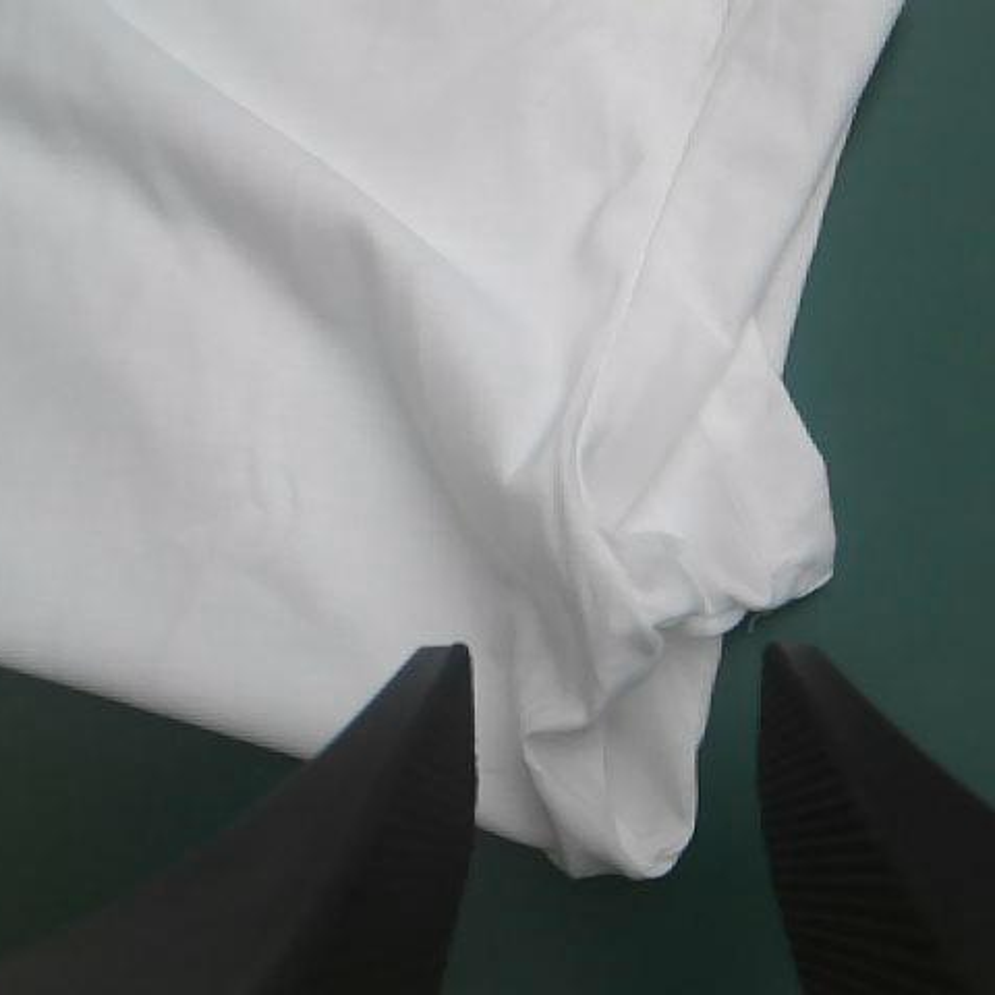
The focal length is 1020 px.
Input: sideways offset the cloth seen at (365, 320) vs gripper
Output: About 61 millimeters to the left, I think.
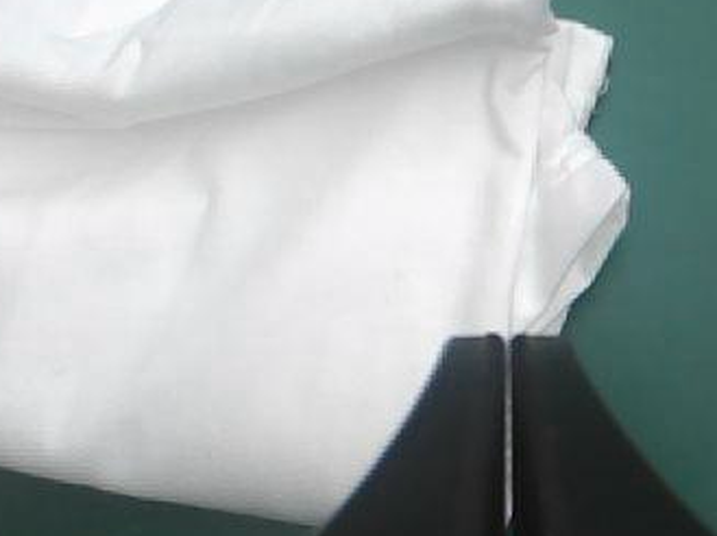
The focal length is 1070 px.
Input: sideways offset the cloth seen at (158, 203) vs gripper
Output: About 89 millimeters to the left, I think.
